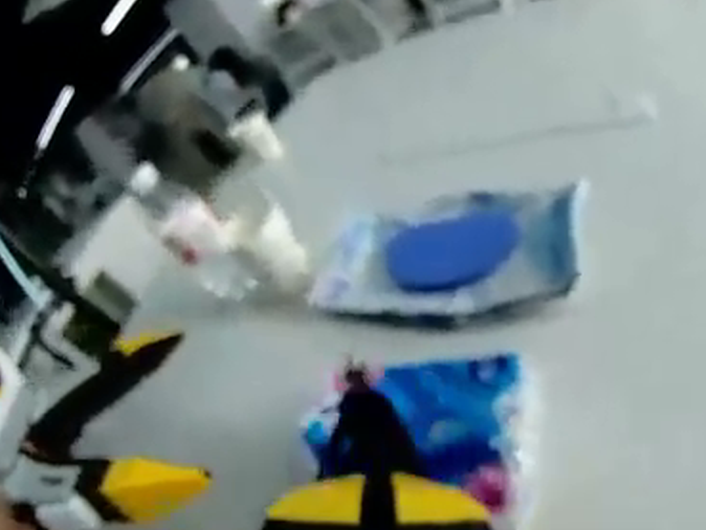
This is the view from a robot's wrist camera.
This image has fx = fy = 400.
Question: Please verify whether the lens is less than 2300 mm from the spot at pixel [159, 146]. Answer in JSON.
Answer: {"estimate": false}

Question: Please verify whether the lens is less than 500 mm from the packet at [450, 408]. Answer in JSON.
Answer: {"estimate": true}

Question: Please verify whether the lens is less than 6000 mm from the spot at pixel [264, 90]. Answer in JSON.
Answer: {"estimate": true}

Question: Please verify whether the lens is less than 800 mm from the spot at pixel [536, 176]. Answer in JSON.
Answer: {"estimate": true}

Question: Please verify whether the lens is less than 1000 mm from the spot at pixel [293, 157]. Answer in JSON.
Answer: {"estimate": true}

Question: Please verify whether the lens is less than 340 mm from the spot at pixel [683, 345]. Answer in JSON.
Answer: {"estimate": true}

